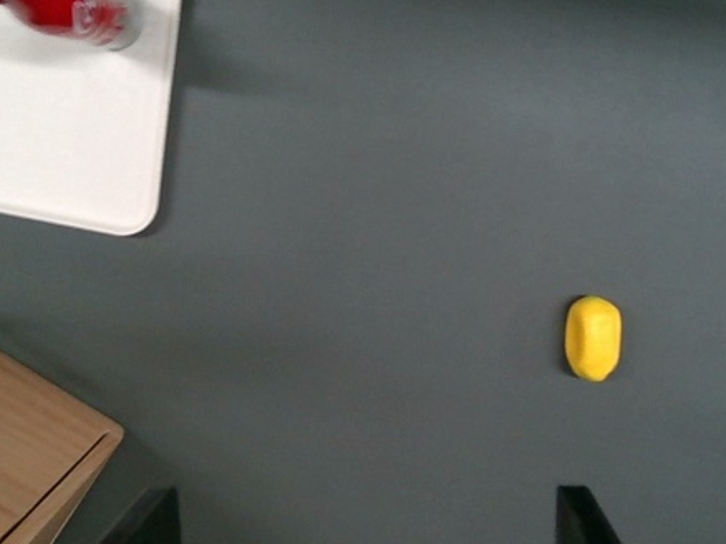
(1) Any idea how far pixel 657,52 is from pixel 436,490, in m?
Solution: Close to 0.473m.
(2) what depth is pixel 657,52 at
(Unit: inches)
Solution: 21.7in.
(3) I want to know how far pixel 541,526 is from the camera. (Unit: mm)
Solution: The depth is 663mm.
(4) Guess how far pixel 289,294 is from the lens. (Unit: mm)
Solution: About 617mm from the camera.
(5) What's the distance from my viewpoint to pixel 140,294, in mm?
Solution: It's roughly 623mm from the lens.
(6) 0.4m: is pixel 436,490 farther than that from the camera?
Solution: Yep
